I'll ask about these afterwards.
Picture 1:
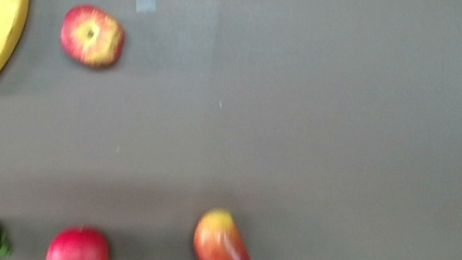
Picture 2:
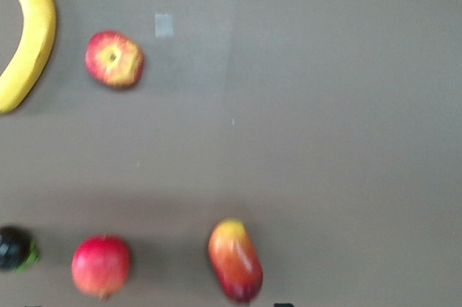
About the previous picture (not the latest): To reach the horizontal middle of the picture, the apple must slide right.
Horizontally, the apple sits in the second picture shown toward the left.
